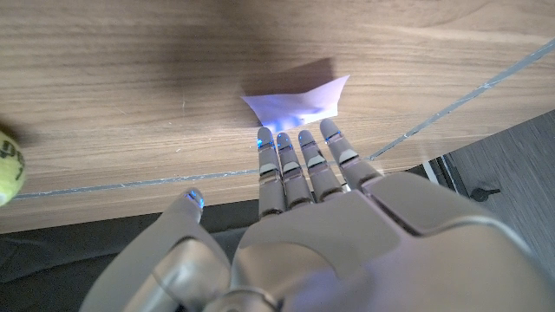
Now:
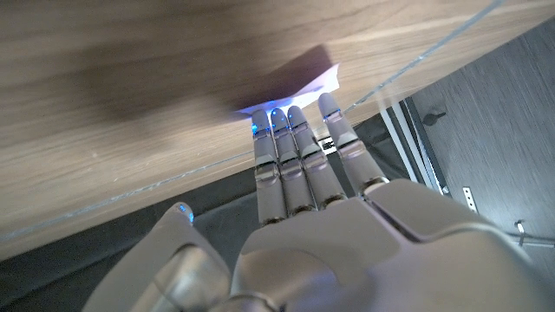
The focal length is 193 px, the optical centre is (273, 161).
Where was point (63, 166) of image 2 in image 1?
[153, 109]
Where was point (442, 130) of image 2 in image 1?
[496, 208]
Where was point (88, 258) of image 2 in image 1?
[113, 247]
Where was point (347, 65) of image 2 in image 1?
[412, 67]
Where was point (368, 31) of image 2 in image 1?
[443, 25]
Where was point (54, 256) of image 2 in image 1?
[86, 236]
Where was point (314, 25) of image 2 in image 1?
[399, 0]
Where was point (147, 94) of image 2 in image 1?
[249, 39]
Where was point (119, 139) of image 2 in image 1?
[204, 91]
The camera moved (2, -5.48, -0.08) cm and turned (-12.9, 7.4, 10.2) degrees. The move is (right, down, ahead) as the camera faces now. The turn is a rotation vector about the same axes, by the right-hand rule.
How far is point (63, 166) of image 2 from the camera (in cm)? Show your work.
Same point in image 1: (153, 109)
Lens distortion: small
Without the rotation = (153, 109) rotated by (12.9, -7.4, -10.2) degrees = (89, 80)
Parallax in y = 80 − 166 = -86 px
Pixels from centre = 80 − 161 = -81 px
Depth = (focal length × move down − pixels from centre × move ahead) / parallax = (193 × (-5.48) − (-81) × (-0.08)) / (-86) = (-1057.64 − 6.48) / (-86) = -1064.12 / (-86) = 12.4 cm
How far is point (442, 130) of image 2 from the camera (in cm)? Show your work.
Same point in image 1: (496, 208)
Lens distortion: small
Without the rotation = (496, 208) rotated by (12.9, -7.4, -10.2) degrees = (445, 128)
Parallax in x = 445 − 442 = 3 px, too small to triangulate
Depth by eye ≈ 152.8 cm
